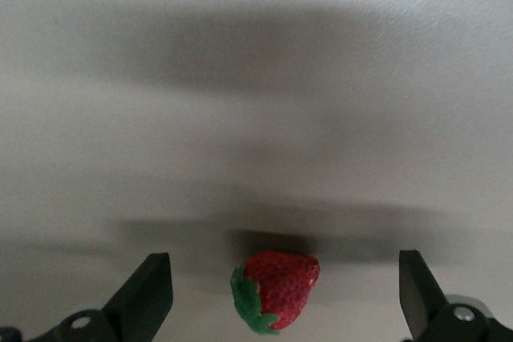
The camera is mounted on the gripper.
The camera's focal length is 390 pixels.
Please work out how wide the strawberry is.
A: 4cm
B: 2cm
A
